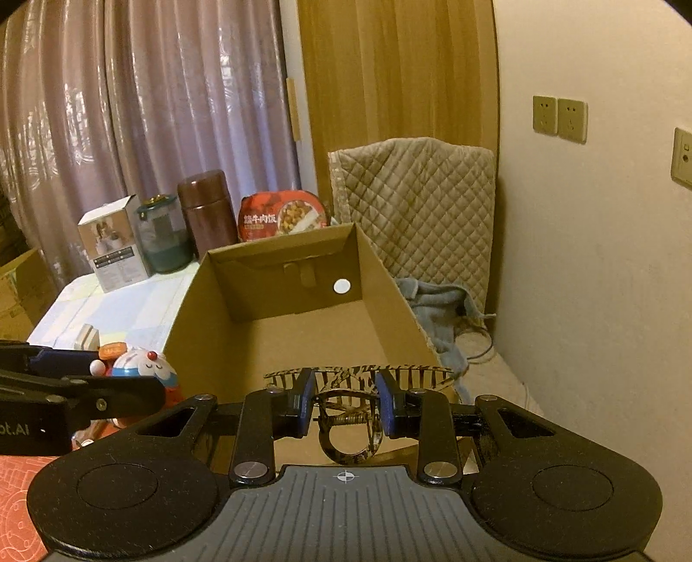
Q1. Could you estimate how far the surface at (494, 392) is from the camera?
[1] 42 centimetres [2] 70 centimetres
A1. [2] 70 centimetres

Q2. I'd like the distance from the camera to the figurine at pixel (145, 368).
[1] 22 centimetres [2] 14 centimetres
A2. [2] 14 centimetres

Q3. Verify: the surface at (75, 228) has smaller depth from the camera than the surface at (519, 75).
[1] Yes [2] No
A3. [2] No

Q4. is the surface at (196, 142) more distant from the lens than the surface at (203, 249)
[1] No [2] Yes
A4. [2] Yes

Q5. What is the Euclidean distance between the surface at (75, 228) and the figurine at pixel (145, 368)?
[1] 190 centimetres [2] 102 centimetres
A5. [1] 190 centimetres

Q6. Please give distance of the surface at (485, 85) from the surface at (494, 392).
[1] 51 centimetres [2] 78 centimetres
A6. [2] 78 centimetres

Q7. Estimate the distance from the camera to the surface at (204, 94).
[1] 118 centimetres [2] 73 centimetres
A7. [1] 118 centimetres

